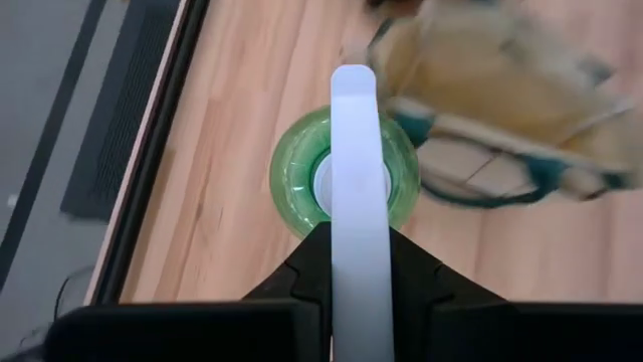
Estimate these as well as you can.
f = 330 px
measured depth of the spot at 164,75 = 39.7 cm
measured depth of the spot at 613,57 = 38.0 cm
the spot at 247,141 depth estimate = 39.4 cm
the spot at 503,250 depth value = 35.3 cm
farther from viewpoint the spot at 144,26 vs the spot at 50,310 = the spot at 50,310
